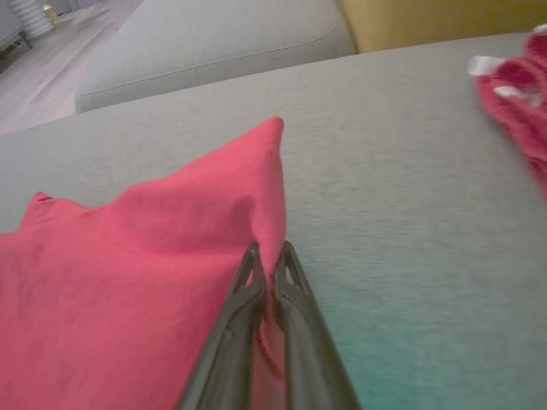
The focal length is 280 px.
How far off is the cushion near (414,200) from whoever took this picture?
A: 173 mm
B: 53 mm
C: 312 mm
D: 96 mm
A

The spot at pixel (524,349) is how far from the camera?
A: 858 mm
B: 443 mm
C: 118 mm
D: 228 mm
C

How far is the spot at pixel (355,244) from me, looking through this camera?
A: 161 mm
B: 80 mm
A

From where this photo was taken, how far away is the spot at pixel (154,167)?
A: 400 mm
B: 240 mm
B

Which of the spot at pixel (13,52) and the spot at pixel (537,311) is the camera farther from?
A: the spot at pixel (13,52)
B: the spot at pixel (537,311)
A

Estimate depth: the spot at pixel (539,247).
A: 74 mm
B: 144 mm
B

Give me the range from the camera to the spot at pixel (362,356).
A: 67 mm
B: 19 mm
C: 35 mm
D: 127 mm
D

